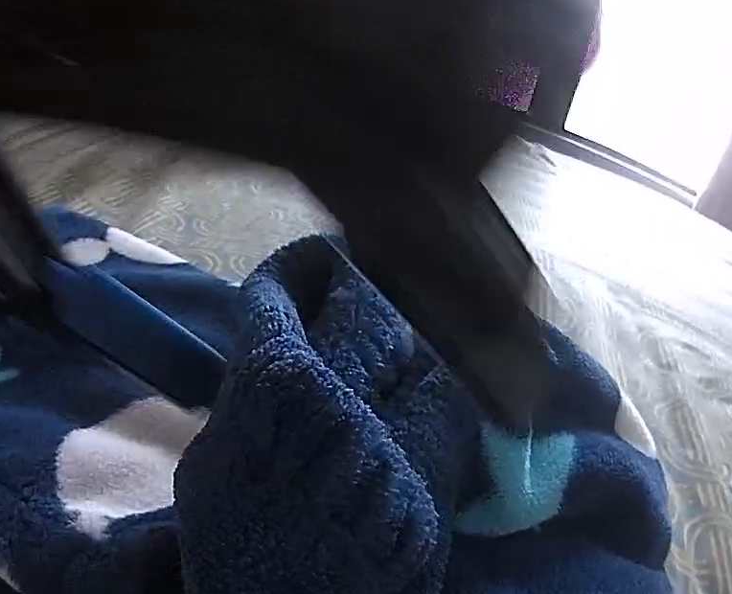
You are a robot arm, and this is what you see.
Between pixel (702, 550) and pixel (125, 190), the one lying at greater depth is pixel (125, 190).
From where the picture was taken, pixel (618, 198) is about 116.6 centimeters away.
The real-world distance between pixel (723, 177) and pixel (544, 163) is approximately 141.3 centimeters.
